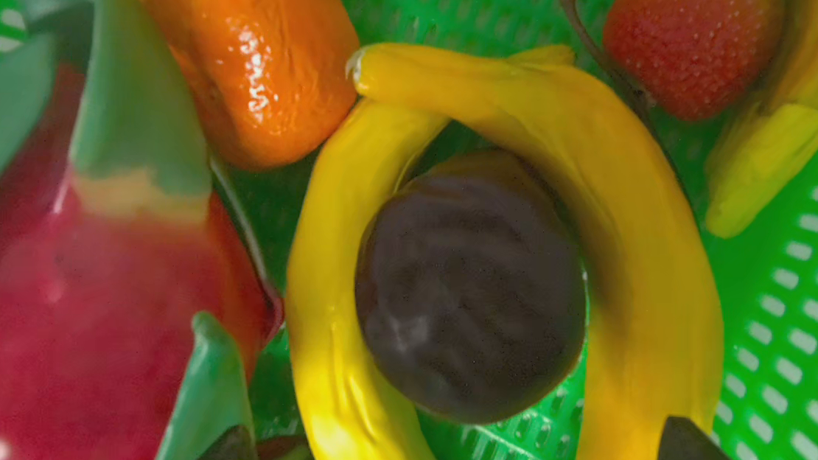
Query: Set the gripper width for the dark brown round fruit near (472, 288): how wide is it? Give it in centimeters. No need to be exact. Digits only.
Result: 5
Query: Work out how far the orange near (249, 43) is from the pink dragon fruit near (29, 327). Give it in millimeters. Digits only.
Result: 71
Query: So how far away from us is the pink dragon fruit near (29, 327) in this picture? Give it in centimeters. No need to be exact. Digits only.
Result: 9
